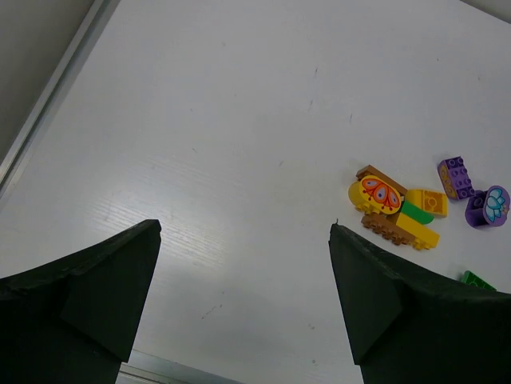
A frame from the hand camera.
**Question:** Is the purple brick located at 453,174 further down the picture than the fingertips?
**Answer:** no

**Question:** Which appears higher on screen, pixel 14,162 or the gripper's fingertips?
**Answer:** pixel 14,162

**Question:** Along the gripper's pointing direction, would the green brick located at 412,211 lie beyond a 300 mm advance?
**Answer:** no

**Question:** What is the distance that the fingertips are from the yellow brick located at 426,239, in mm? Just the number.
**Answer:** 350

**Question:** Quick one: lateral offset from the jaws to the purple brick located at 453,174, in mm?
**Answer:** right: 290

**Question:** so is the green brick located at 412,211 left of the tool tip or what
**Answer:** no

